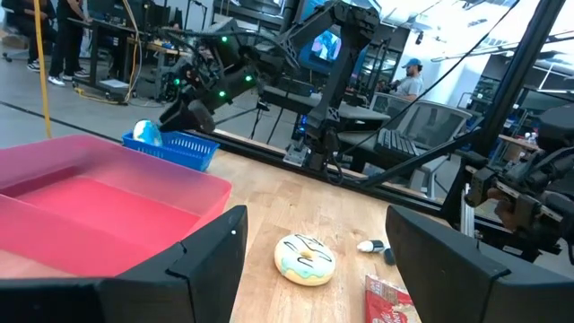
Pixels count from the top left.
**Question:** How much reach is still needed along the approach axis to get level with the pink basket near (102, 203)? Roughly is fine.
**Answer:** Around 26 cm forward.

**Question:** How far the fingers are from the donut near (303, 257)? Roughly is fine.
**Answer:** 28 cm from the fingertips.

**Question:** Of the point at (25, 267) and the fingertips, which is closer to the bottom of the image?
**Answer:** The point at (25, 267) is nearer the bottom of the image than the fingertips.

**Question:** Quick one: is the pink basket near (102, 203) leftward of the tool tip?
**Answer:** Yes.

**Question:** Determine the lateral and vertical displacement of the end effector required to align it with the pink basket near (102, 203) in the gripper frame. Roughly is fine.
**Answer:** The gripper should go 27 cm left and 13 cm down.

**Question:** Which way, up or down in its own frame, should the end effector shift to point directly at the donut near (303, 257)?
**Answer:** For pointing at the donut near (303, 257), the required vertical shift in gripper coordinates is down.

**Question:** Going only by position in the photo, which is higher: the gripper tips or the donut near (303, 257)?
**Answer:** The gripper tips are higher in the photo.

